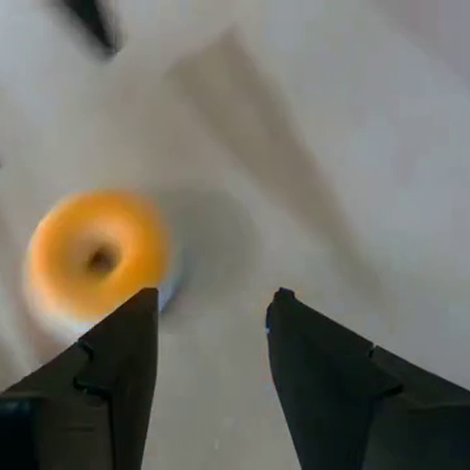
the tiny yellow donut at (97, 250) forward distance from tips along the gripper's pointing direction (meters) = 0.029
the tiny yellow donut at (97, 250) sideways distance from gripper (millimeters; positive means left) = 37
